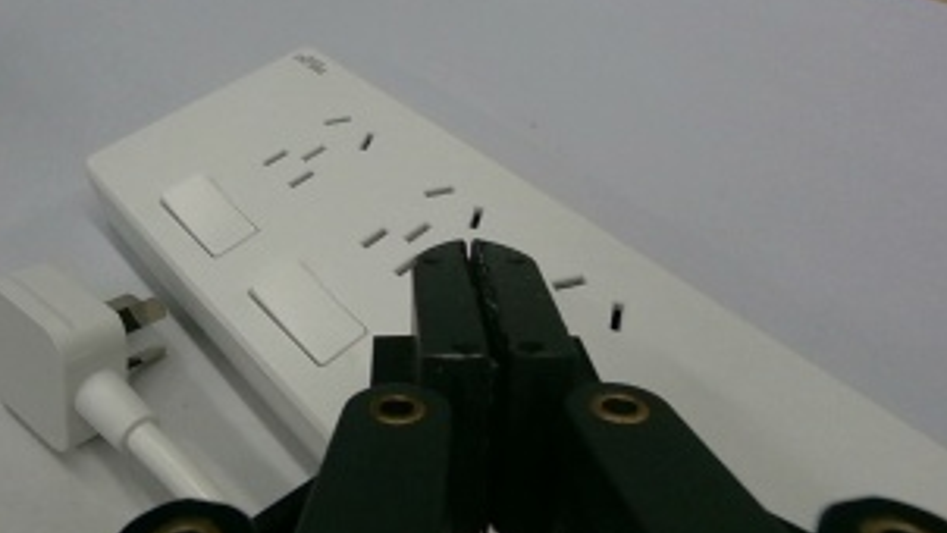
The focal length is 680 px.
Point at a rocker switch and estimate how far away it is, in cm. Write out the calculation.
Pixel: (308, 308)
Endpoints: (285, 332), (327, 290)
Apparent size = √((327 - 285)² + (332 - 290)²) = 59 px
True size ≈ 1.4 cm
Depth = focal length · true size / apparent size = 680 · 1.4 / 59 = 16.1 cm
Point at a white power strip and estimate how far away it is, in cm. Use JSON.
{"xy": [751, 380], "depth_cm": 14.1}
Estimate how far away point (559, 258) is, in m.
0.165
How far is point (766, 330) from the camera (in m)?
0.178
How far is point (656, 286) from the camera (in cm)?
15.8
